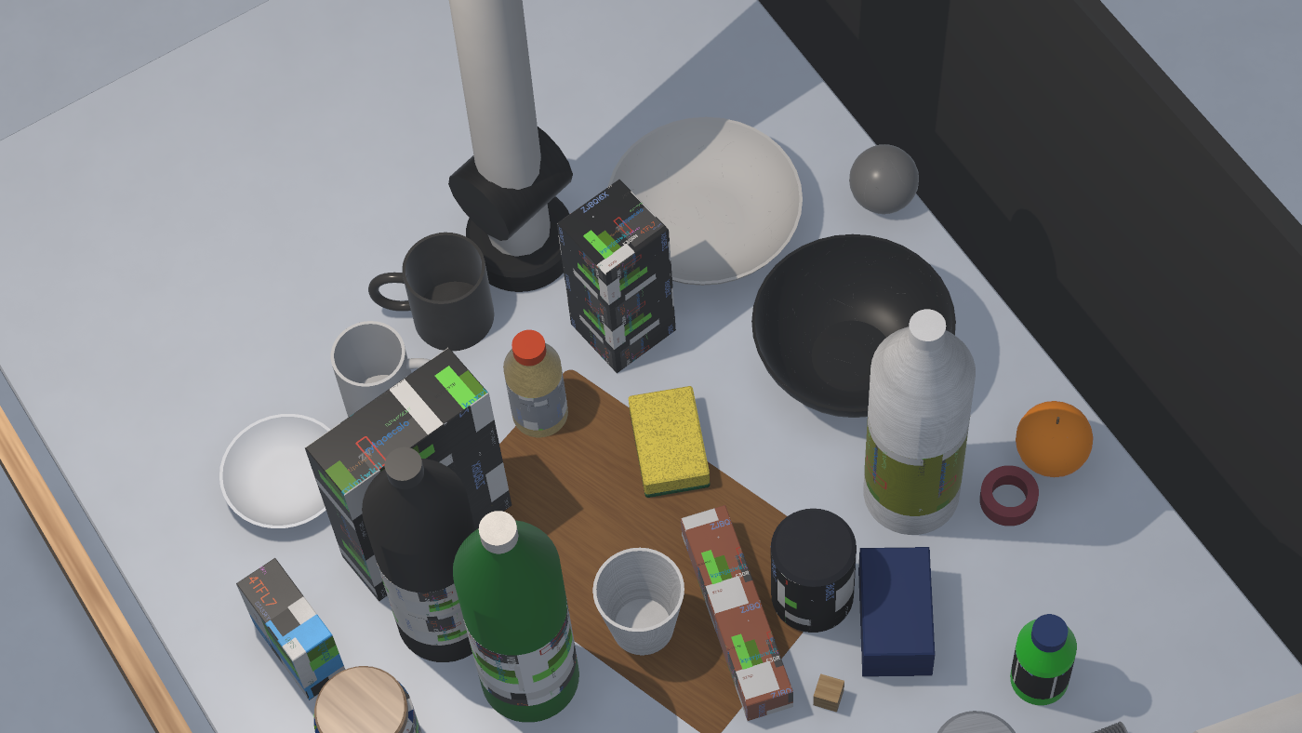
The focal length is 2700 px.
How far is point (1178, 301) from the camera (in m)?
2.62
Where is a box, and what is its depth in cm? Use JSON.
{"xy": [424, 424], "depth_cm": 227.4}
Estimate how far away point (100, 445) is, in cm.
253.0
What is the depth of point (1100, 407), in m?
2.94
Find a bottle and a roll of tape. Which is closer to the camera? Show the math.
Bottle: pixel (517, 618), depth ≈ 217.8 cm
Roll of tape: pixel (1013, 479), depth ≈ 246.0 cm
Depths: 217.8 < 246.0
Answer: bottle
